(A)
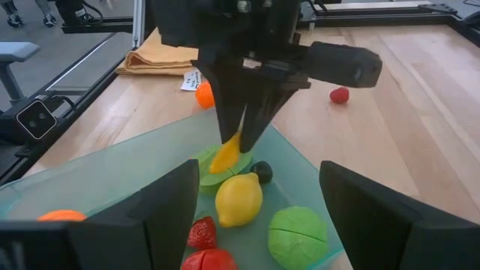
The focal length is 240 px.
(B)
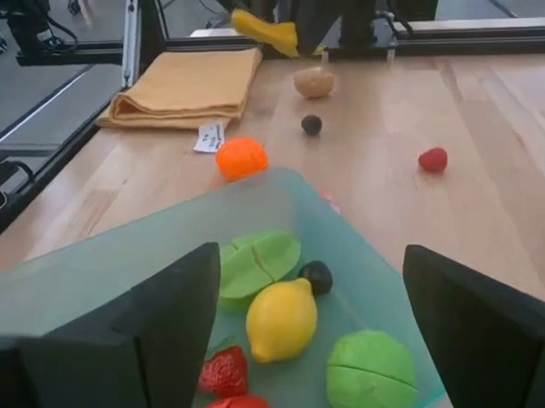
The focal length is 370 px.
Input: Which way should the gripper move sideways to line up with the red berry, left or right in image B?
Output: right
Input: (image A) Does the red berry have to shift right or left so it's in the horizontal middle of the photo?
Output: left
